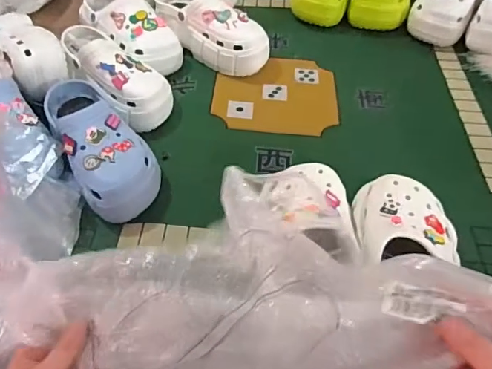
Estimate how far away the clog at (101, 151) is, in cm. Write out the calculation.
Edge pixels: (69, 79), (138, 217)
Real size: about 22.0 cm
Size in the image = sqrt((138 - 69)^2 + (217 - 79)^2) = 154 px
Focal length: about 450 px
Distance from the camera = focal length * real size / size in the image = 450 * 22.0 / 154 = 64.3 cm
